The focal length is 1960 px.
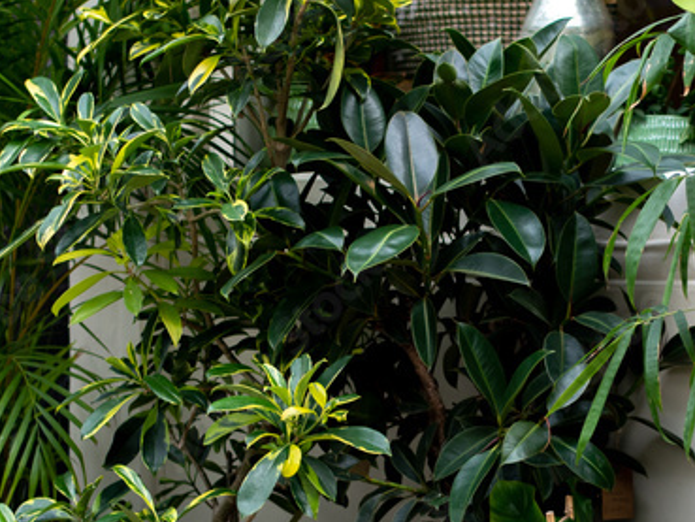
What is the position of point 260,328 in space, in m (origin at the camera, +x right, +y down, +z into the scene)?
(-0.15, 0.12, 3.42)

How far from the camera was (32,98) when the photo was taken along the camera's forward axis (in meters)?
3.47

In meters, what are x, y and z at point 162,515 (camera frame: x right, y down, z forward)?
(-0.31, 0.43, 3.29)

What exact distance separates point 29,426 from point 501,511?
953 mm

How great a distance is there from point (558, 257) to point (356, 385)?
0.49m

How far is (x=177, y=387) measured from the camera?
11.2 ft

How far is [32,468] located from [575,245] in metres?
1.09

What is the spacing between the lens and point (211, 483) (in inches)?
145

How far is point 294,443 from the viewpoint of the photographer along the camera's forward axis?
3154 mm

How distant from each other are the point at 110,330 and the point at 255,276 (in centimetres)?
78

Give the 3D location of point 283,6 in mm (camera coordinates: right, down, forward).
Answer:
(-103, -411, 3209)

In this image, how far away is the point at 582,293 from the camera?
3.28 m

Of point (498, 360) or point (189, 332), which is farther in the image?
point (189, 332)

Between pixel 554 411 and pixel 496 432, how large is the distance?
172 millimetres

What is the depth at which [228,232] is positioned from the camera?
3.37 metres

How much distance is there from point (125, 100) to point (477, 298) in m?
0.70

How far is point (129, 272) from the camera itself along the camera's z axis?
3525 millimetres

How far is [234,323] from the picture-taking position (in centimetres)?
349

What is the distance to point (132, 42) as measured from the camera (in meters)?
3.59

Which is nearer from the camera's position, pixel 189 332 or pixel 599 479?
pixel 599 479

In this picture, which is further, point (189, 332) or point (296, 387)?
point (189, 332)
